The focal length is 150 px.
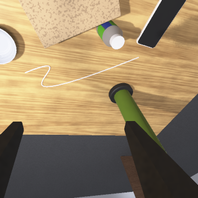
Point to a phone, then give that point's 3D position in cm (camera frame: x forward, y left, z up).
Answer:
(159, 22), at (44.6, -16.2, 21.1)

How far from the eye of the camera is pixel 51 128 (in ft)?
2.131

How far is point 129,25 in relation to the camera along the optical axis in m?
0.435

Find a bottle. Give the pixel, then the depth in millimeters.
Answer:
(110, 34), 348 millimeters

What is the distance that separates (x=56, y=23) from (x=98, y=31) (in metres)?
0.116

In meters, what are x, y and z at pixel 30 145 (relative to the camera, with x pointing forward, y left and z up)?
(1.967, 0.942, -0.647)

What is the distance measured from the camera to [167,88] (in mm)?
663

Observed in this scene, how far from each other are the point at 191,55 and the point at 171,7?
0.699ft

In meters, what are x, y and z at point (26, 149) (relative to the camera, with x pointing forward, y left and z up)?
(2.006, 1.018, -0.717)

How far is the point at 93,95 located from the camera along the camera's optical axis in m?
0.582

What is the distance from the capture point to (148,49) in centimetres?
50.8

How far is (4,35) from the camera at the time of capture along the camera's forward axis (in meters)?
0.350

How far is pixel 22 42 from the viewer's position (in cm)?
38.0

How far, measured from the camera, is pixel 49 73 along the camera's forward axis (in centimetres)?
46.6
